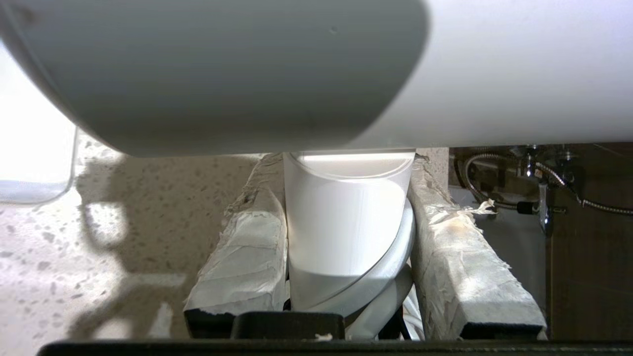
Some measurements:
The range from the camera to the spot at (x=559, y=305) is 1.00 m.
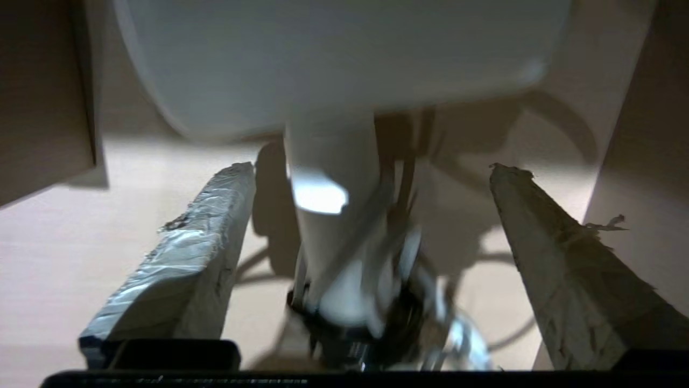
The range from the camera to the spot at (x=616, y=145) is 0.27 m.
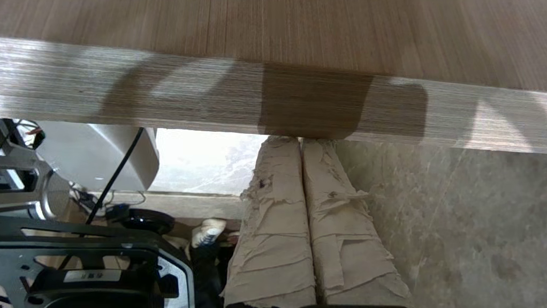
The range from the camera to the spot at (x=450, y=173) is 0.44 m.
